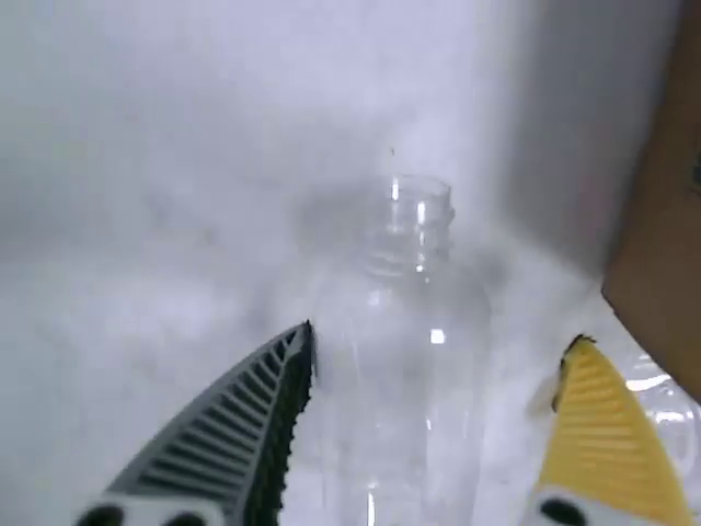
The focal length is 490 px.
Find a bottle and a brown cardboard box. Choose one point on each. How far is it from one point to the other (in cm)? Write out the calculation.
Bottle: pixel (400, 322), depth ~ 12.4 cm
Brown cardboard box: pixel (653, 279), depth ~ 10.6 cm
Gap in the image plane ~ 5.4 cm
Depth gap = 12.4 - 10.6 = 1.8 cm
Distance = sqrt(gap in the image plane**2 + depth gap**2) = sqrt(5.4**2 + 1.8**2) = 5.7 cm
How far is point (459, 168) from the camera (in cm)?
11.6
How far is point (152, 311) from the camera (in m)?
0.131
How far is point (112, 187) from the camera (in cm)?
11.7
